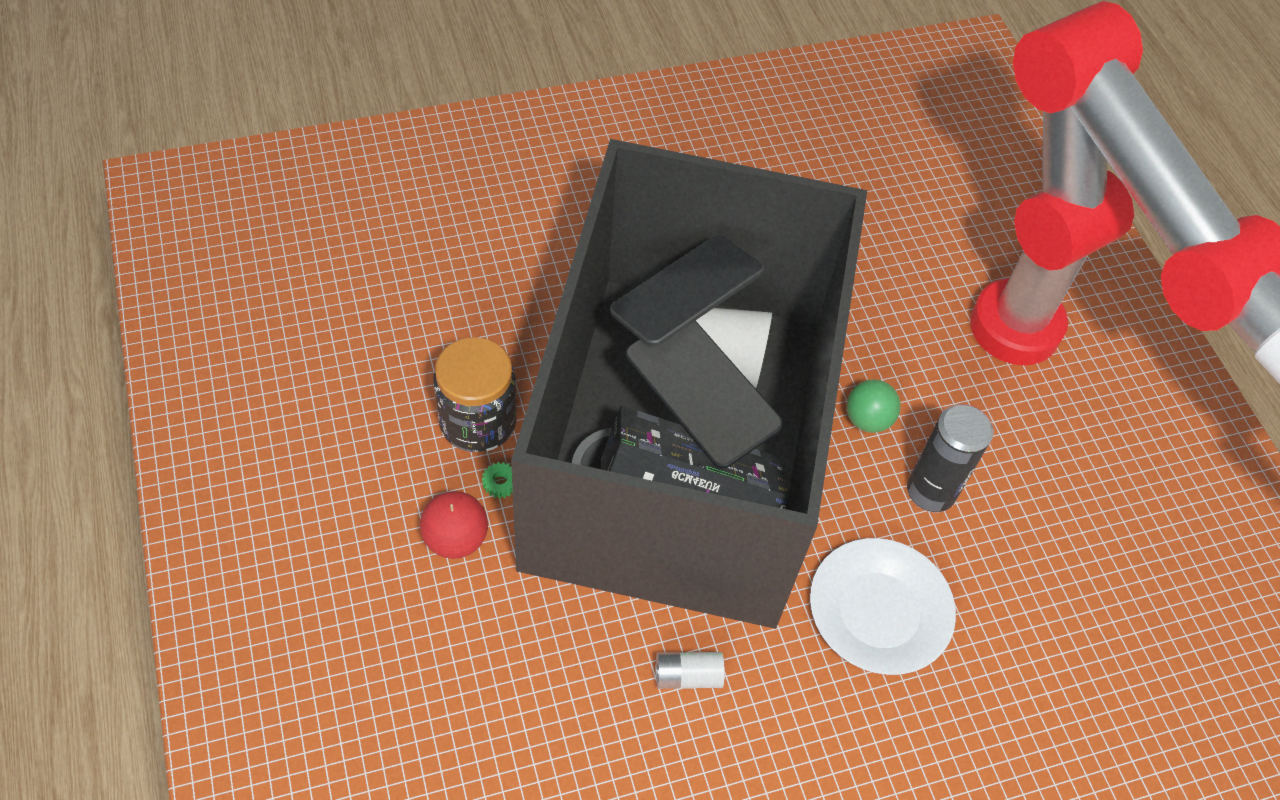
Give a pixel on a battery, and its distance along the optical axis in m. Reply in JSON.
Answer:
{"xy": [689, 670], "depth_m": 1.172}

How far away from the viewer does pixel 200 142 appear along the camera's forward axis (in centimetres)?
269.2

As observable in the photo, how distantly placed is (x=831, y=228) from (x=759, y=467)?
0.267 meters

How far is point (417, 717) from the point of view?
1.164 metres

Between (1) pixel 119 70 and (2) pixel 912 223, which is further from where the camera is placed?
(1) pixel 119 70

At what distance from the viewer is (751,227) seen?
4.323 feet

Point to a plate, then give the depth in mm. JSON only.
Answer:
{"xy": [883, 606], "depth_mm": 1249}

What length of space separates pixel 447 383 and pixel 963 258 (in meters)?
0.645

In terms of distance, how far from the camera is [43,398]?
2335 millimetres

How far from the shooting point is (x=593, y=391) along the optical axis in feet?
4.472

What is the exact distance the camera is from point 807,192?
125.8cm

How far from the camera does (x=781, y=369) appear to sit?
1394mm

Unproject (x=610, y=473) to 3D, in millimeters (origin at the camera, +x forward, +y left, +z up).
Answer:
(1062, 25, -61)

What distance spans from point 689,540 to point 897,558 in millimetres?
265

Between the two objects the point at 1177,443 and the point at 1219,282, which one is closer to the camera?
the point at 1219,282

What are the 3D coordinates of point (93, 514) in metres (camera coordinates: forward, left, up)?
(2.217, 0.953, -0.200)

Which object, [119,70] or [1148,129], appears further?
[119,70]

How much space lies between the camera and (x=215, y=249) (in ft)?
4.712

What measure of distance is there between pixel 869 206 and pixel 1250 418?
1.605ft
